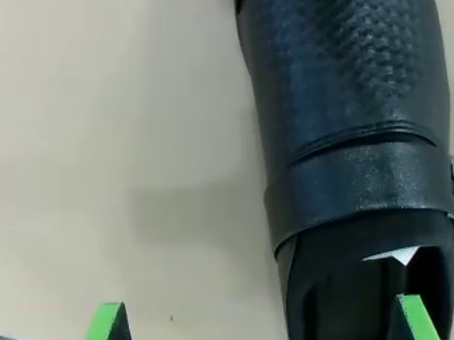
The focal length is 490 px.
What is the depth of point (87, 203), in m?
0.243
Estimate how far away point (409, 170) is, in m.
0.145
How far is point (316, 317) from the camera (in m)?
0.168
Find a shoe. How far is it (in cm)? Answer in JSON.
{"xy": [368, 202], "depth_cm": 14.2}
